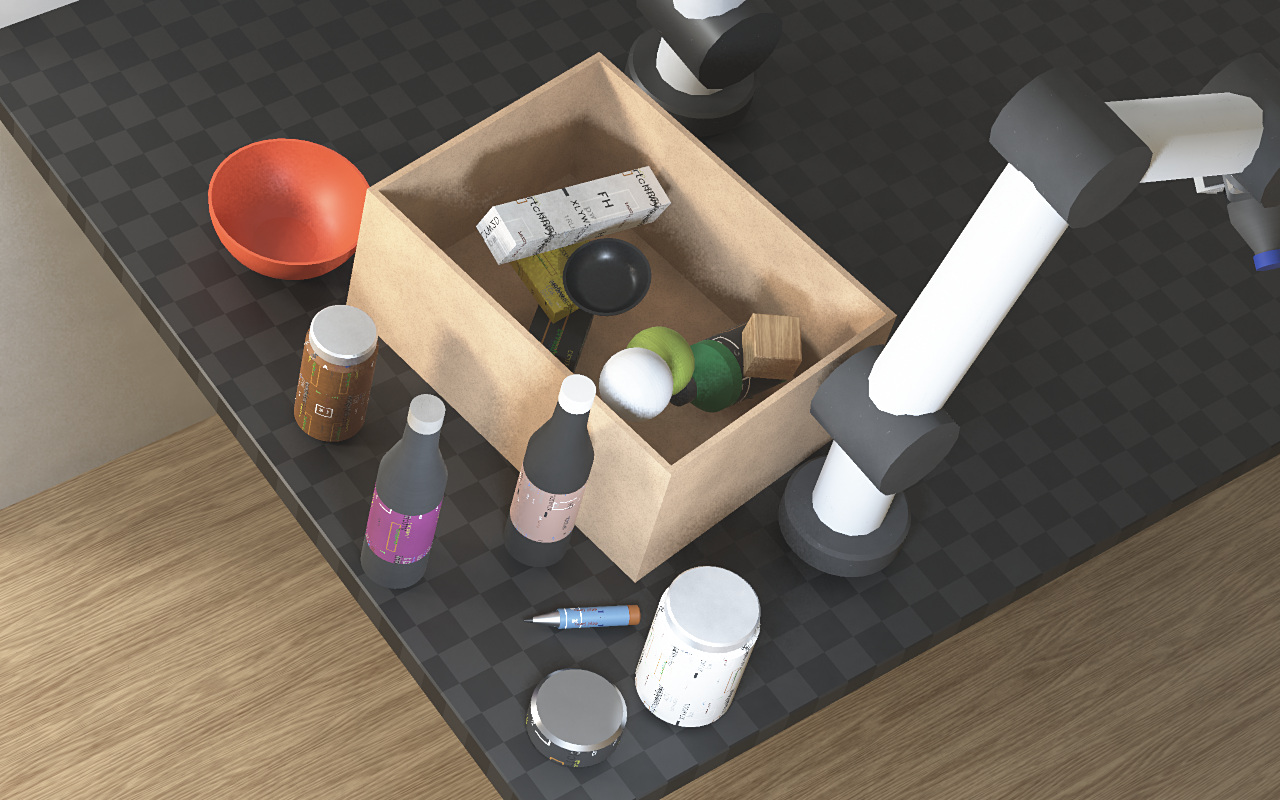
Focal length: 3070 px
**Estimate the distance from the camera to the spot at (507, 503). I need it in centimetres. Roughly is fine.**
283

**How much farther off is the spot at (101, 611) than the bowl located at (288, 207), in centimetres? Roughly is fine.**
70

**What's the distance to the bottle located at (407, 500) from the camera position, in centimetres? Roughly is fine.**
264

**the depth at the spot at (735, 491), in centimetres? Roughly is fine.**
284

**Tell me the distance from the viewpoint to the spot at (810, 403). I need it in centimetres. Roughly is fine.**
282

